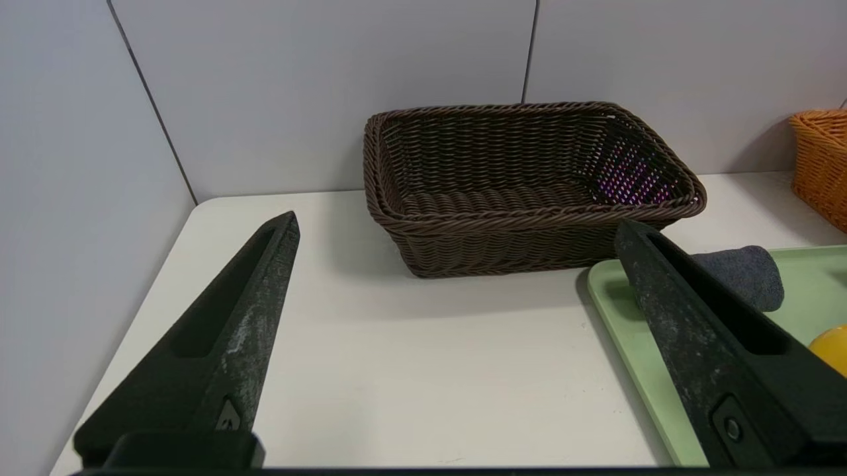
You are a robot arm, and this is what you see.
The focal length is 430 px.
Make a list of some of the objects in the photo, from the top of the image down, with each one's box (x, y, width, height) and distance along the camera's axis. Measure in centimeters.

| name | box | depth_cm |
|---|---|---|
| dark brown wicker basket | [364, 102, 342, 176] | 52.1 |
| orange wicker basket | [789, 110, 58, 123] | 49.1 |
| green tray | [588, 245, 259, 221] | 41.8 |
| dark gray rolled cloth | [692, 246, 92, 65] | 36.5 |
| yellow round object | [809, 326, 38, 51] | 24.0 |

